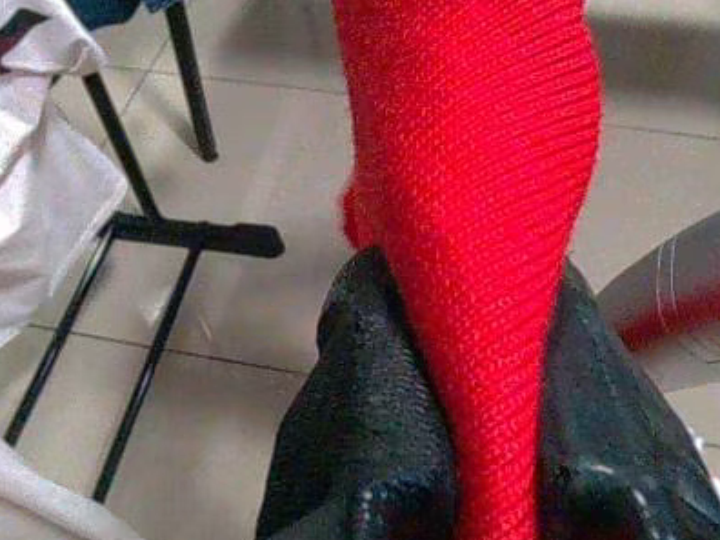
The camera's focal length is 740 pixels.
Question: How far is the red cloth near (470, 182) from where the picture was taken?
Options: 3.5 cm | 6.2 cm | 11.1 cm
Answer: 6.2 cm

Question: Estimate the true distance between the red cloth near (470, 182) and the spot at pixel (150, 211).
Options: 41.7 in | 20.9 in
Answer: 41.7 in

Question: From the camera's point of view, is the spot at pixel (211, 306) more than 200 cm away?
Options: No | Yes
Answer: No

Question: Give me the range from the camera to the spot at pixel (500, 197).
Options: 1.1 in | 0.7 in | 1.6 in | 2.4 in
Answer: 2.4 in

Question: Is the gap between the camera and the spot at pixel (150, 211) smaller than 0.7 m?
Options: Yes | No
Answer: No

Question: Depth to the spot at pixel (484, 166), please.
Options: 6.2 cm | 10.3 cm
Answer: 6.2 cm

